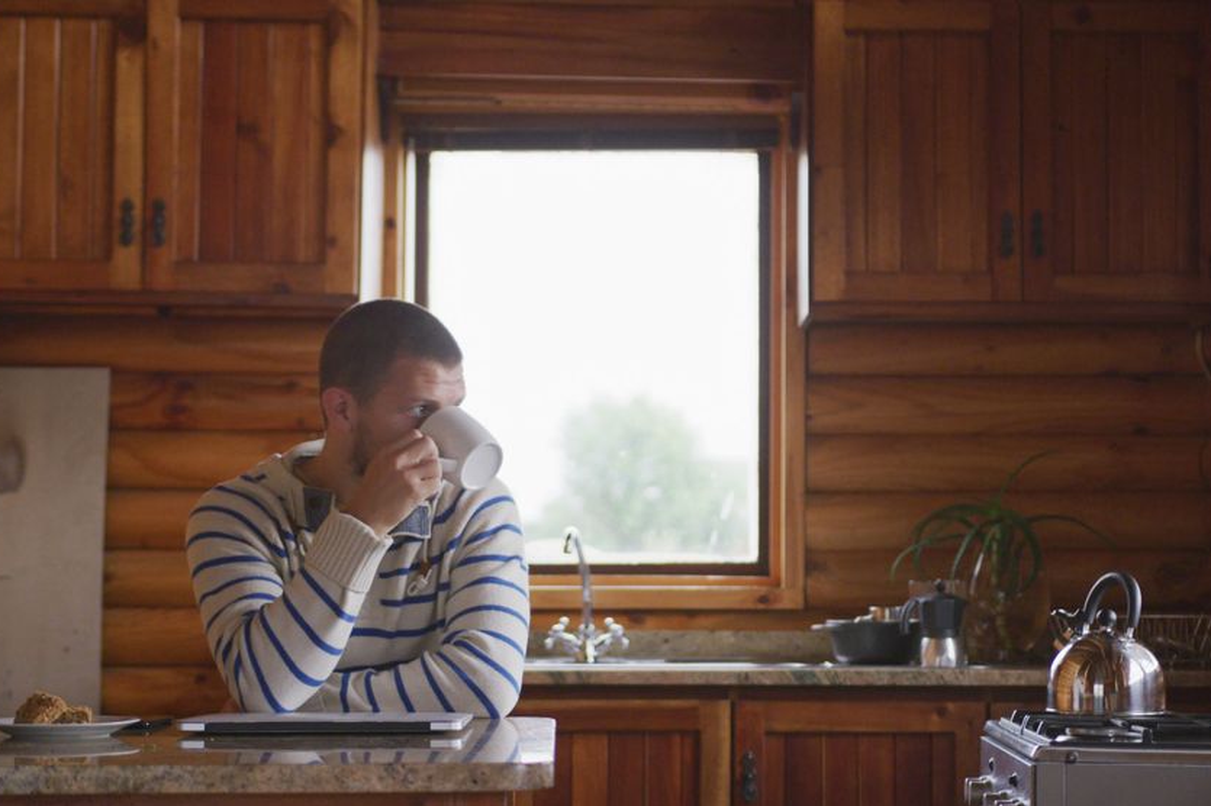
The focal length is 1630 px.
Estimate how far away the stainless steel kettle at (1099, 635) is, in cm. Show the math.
Opposite edges: (1109, 571), (1109, 717)
Physical size ≈ 22.4 cm
Apparent size = 717 - 571 = 146 px
Depth = focal length · physical size / apparent size = 1630 · 22.4 / 146 = 250.1 cm
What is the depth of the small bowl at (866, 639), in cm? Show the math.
Opposite edges: (816, 630), (915, 630)
Physical size ≈ 21.4 cm
Apparent size = 915 - 816 = 99 px
Depth = focal length · physical size / apparent size = 1630 · 21.4 / 99 = 352.3 cm
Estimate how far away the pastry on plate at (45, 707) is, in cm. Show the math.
Opposite edges: (16, 708), (70, 708)
Physical size ≈ 6.3 cm
Apparent size = 70 - 16 = 54 px
Depth = focal length · physical size / apparent size = 1630 · 6.3 / 54 = 190.2 cm
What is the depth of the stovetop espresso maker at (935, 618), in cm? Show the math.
Opposite edges: (936, 580), (936, 668)
Physical size ≈ 18.2 cm
Apparent size = 668 - 580 = 88 px
Depth = focal length · physical size / apparent size = 1630 · 18.2 / 88 = 337.1 cm
